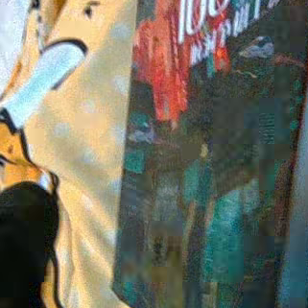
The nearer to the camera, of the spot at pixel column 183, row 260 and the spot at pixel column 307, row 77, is the spot at pixel column 307, row 77.
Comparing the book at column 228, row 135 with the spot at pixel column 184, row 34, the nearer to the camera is the book at column 228, row 135.
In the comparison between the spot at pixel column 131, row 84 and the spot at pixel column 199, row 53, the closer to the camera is the spot at pixel column 199, row 53.
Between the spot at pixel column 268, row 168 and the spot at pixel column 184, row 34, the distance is 83 millimetres.
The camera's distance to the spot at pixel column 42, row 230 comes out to 87 millimetres.
